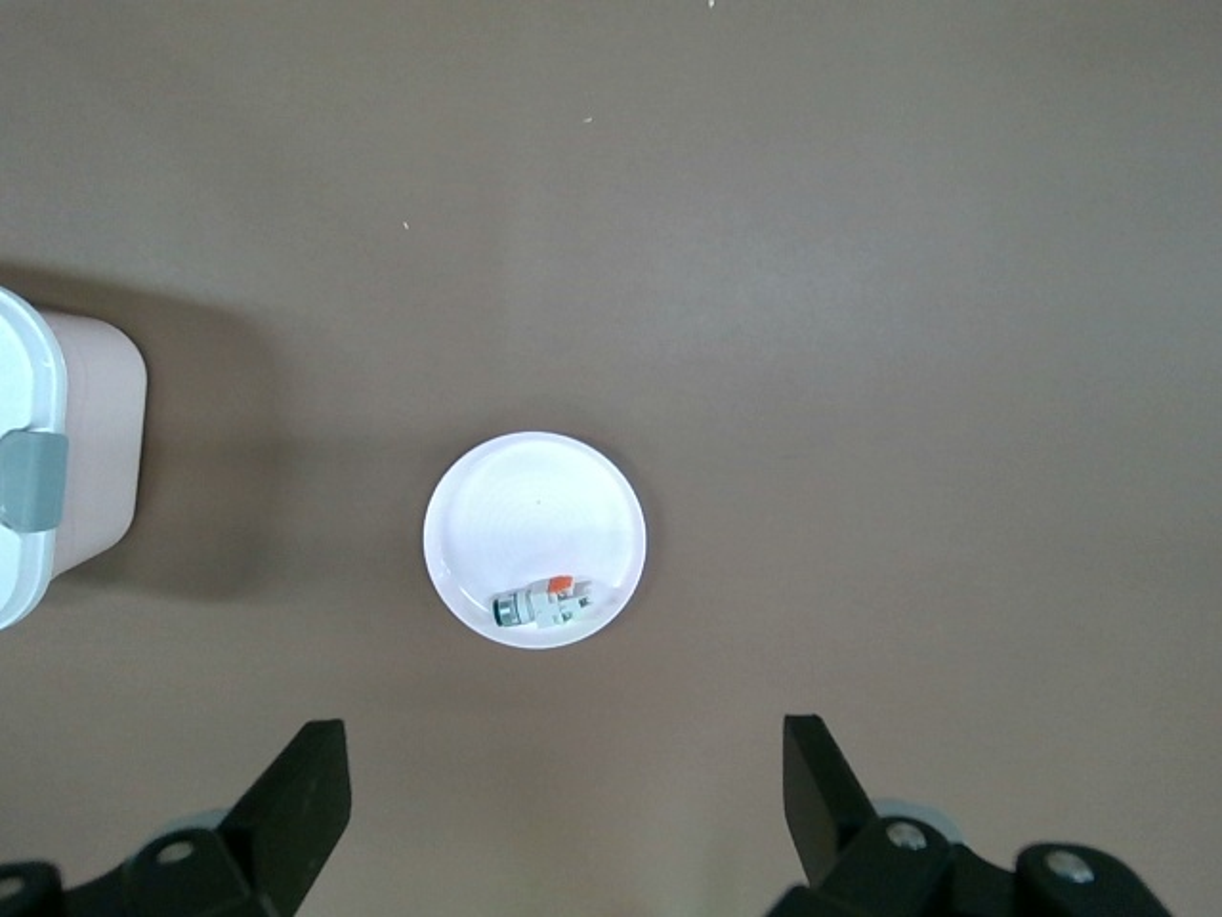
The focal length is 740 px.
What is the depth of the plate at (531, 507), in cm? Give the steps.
True size ≈ 18.4 cm
Opposite edges: (424, 540), (644, 540)
Size in pixels = 644 − 424 = 220 px
Depth = focal length × true size / size in pixels = 740 × 18.4 / 220 = 61.9 cm
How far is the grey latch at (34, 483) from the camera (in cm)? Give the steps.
True size ≈ 6.4 cm
Opposite edges: (34, 432), (34, 532)
Size in pixels = 532 − 432 = 100 px
Depth = focal length × true size / size in pixels = 740 × 6.4 / 100 = 47.4 cm
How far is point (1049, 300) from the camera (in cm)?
60.3
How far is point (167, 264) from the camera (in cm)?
60.3
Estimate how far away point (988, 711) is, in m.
0.65
